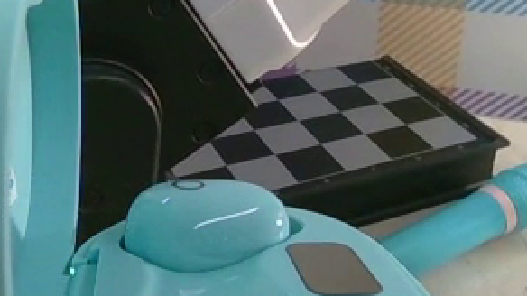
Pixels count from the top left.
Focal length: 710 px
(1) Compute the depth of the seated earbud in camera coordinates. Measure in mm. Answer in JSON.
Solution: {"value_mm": 84}
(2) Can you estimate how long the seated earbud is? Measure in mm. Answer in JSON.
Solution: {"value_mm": 20}
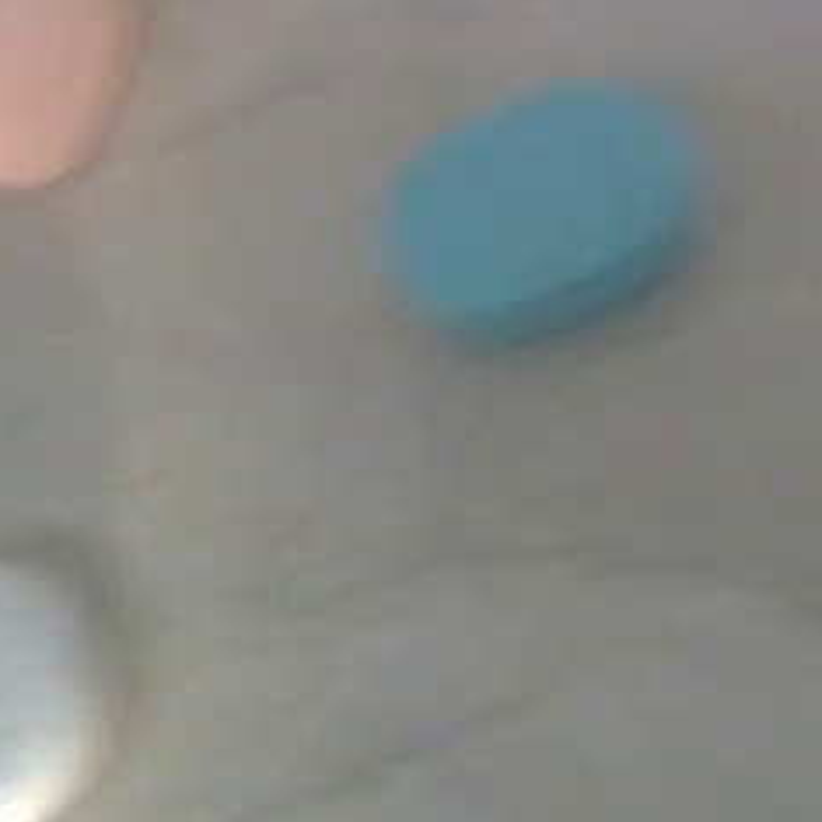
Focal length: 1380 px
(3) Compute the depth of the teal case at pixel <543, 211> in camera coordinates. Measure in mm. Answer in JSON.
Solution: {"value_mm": 251}
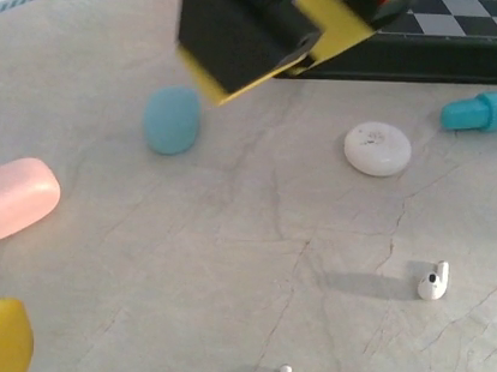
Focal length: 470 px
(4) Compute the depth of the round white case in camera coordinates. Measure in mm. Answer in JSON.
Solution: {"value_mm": 344}
